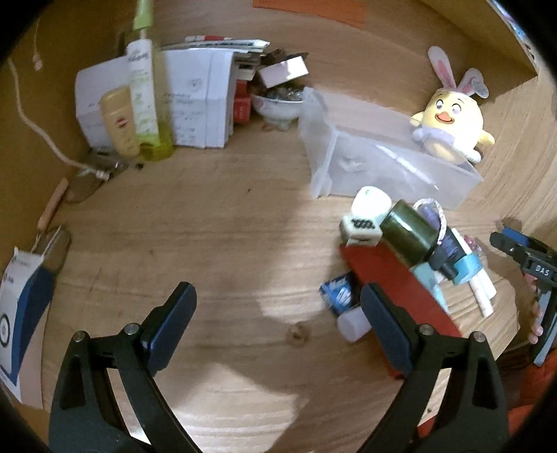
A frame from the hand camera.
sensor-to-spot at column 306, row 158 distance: 27.4 cm
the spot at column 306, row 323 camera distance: 13.7 cm
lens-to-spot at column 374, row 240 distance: 18.0 cm
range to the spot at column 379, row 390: 10.4 cm
